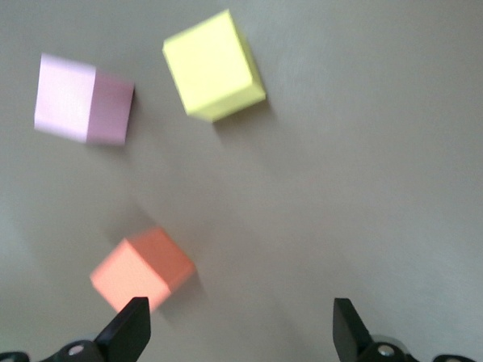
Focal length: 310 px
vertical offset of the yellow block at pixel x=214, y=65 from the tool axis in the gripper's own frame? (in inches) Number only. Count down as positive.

-6

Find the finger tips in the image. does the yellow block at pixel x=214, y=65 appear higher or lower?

higher

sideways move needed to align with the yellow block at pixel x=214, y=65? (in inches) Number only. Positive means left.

+1

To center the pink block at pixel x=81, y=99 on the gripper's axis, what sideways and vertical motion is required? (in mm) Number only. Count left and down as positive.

[+155, -141]

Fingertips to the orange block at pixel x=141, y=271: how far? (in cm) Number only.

16

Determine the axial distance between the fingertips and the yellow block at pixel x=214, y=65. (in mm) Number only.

104

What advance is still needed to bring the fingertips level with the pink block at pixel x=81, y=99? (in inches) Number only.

5

